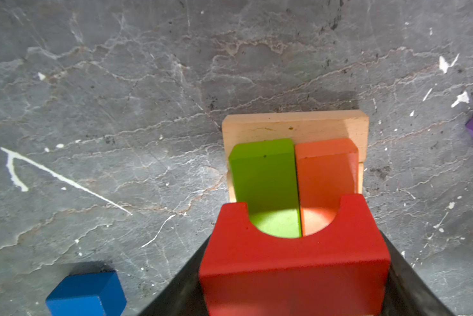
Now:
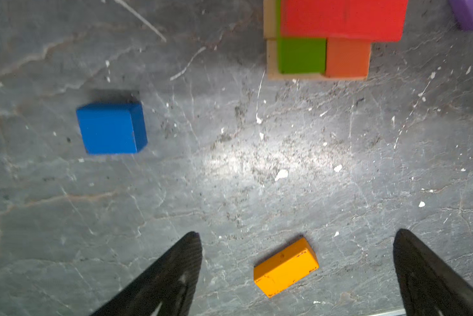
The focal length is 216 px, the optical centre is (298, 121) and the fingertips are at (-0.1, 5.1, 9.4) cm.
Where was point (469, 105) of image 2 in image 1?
out of view
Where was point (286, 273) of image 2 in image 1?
out of view
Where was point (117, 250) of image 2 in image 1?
out of view
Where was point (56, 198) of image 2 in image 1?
out of view
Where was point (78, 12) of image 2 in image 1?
[42, 202]
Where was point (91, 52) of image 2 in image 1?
[60, 234]
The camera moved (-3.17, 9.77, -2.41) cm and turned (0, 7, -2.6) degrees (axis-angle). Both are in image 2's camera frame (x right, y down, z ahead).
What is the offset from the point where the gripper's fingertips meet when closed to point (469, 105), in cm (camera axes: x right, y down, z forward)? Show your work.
In image 1: out of view, so can't triangulate
Depth by eye ≈ 20.7 cm
Right of the camera = (x - centre x) * depth / focal length = (469 - 298) * 20.7 / 216 = 16.4 cm
Down from the camera = (y - centre y) * depth / focal length = (105 - 121) * 20.7 / 216 = -1.5 cm
Offset = (right, down, depth) - fingertips = (16.4, -1.5, 20.7) - (-0.1, 5.1, 9.4) = (16.5, -6.6, 11.3) cm
Between the fingers? no
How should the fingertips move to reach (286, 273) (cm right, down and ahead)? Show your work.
In image 1: out of view, so can't triangulate
Depth by eye ≈ 20.6 cm
Right of the camera ≈ -1.2 cm
Down from the camera ≈ 13.6 cm
Offset = (right, down, depth) - fingertips = (-1.2, 13.6, 20.6) - (-0.1, 5.1, 9.4) = (-1.1, 8.5, 11.2) cm
Between the fingers? no
